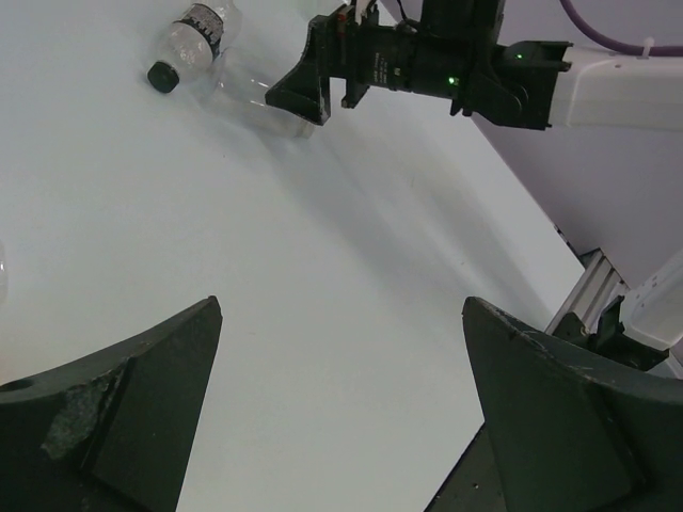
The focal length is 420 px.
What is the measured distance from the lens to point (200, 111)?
49.4 centimetres

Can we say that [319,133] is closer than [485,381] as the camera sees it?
No

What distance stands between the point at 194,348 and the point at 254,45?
1.873 ft

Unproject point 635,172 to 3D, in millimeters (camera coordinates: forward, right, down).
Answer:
(713, 502, -151)

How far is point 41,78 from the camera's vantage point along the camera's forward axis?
418mm

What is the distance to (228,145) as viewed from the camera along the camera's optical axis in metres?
0.494

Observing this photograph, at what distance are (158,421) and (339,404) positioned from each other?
351 mm

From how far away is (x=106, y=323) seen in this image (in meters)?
0.358

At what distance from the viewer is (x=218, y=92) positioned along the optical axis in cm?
51.9

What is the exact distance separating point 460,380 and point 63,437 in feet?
1.664

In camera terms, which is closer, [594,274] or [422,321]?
[422,321]

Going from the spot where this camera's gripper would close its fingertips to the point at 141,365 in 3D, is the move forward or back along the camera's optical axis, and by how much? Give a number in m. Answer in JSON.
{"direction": "back", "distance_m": 0.056}

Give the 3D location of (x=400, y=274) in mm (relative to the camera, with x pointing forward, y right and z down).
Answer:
(543, 72, 20)

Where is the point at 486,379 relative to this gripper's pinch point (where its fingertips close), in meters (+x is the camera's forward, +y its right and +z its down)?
(-0.023, 0.045, 0.019)

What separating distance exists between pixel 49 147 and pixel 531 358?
46.0 cm

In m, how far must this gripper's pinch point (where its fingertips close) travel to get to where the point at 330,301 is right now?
0.329

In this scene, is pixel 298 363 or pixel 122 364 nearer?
pixel 122 364

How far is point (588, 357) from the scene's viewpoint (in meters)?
0.092

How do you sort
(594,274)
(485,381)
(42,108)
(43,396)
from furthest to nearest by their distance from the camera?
(594,274), (42,108), (485,381), (43,396)

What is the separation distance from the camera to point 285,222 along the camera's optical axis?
1.606 feet

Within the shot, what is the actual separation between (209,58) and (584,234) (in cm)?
73.6

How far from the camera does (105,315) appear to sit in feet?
1.182

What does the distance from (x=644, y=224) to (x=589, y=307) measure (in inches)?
7.30

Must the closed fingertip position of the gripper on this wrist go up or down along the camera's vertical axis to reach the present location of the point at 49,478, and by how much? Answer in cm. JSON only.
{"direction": "down", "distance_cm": 1.7}

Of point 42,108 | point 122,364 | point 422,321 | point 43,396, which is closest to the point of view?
point 43,396

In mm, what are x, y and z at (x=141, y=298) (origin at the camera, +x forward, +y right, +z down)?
(380, -187, 36)

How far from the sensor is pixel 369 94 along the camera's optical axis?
66.4 cm
